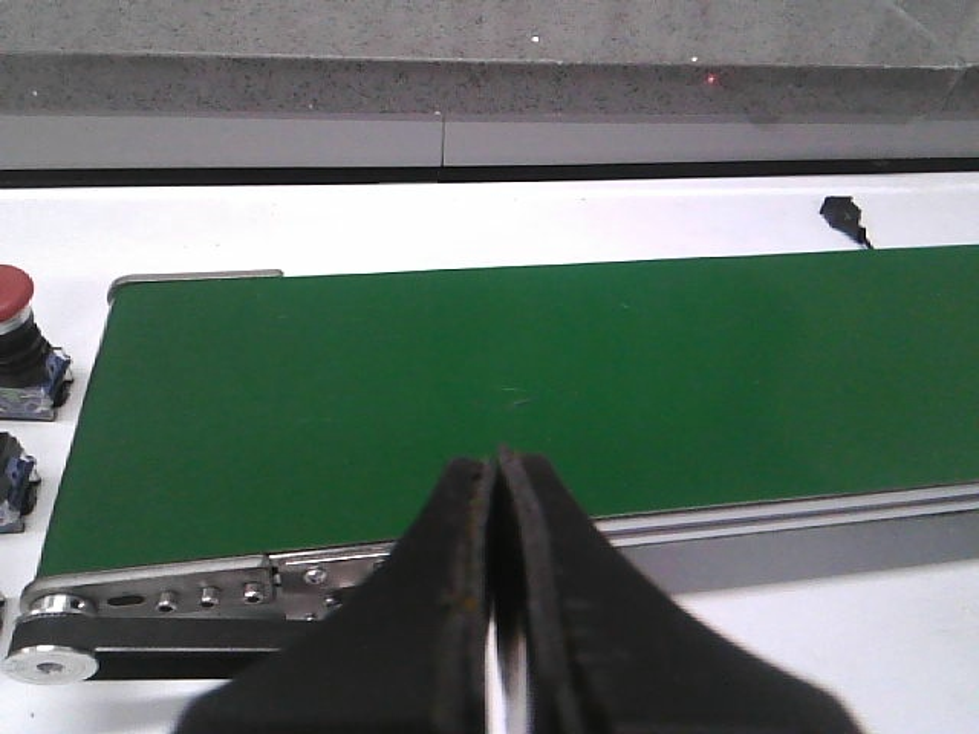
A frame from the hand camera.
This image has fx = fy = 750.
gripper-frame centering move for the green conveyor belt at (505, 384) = 0.4 inches right, 2.6 inches down.
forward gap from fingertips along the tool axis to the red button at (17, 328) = 9.2 inches.
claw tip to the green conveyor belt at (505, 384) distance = 8.7 inches.
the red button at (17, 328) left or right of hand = Left.
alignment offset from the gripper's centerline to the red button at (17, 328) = 8.4 inches left, 1.8 inches down.
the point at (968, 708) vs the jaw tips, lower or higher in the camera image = Lower.
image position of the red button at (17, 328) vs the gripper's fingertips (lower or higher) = Higher.
